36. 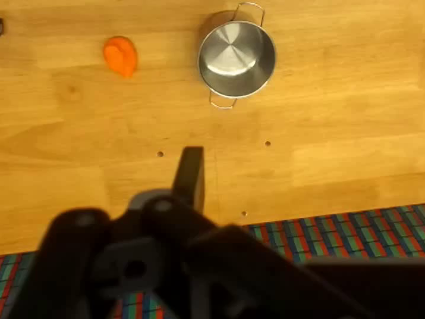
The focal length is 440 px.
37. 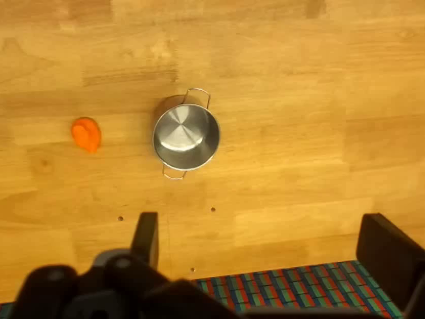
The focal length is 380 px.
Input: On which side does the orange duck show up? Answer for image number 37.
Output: left
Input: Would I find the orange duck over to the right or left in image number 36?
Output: left
